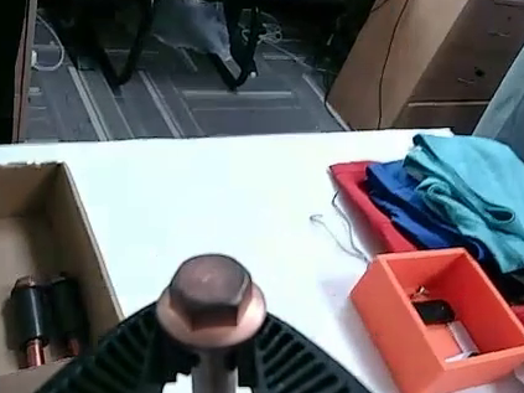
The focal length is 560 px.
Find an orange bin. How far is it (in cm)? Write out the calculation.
Location: (414, 347)
Endpoints: (405, 252), (477, 384)
Span in pixels = √((477 - 405)² + (384 - 252)²) = 150 px
Real span ≈ 11.3 cm
Depth = focal length × real span / span in pixels = 560 × 11.3 / 150 = 42.2 cm
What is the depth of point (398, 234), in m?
0.512
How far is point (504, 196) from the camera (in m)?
0.555
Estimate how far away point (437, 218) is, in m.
0.512
